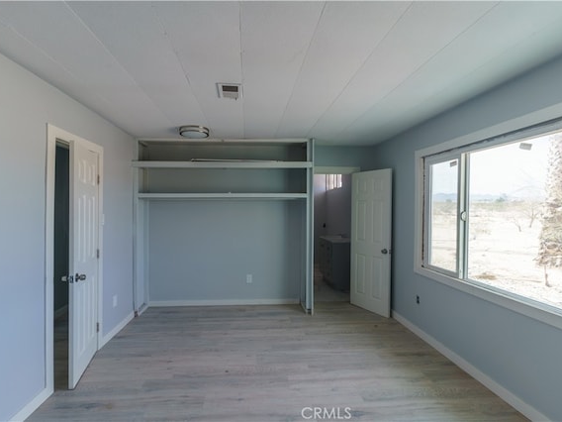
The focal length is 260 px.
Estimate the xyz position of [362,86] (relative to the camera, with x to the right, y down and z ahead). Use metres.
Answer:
(0.62, -0.95, 2.05)

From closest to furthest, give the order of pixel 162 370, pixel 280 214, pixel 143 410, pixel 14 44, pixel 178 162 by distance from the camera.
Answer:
pixel 14 44
pixel 143 410
pixel 162 370
pixel 178 162
pixel 280 214

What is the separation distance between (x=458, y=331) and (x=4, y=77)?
399 centimetres

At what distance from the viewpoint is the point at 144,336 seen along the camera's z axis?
291 centimetres

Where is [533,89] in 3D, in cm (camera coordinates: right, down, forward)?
(171, -82, 186)

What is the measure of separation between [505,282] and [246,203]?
298cm

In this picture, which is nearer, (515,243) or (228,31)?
(228,31)

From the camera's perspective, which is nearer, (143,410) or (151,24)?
(151,24)

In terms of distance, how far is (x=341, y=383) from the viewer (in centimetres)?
220

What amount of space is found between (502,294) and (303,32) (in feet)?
7.82

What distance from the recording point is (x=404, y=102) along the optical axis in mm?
2367

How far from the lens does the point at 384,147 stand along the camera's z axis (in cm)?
384

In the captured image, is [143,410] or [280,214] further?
[280,214]

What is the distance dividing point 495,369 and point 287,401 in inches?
65.6

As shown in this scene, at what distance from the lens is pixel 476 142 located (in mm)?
2340

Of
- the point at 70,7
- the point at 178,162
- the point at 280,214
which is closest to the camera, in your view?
the point at 70,7

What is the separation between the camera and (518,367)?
1.98m

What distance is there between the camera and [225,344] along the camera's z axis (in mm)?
2779

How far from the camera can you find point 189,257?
12.6ft

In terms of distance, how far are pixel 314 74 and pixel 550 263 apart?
6.84 ft

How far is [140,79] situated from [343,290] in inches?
172

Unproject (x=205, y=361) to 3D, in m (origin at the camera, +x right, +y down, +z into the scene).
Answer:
(-0.72, 1.42, 2.46)

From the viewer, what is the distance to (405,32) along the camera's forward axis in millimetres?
1412
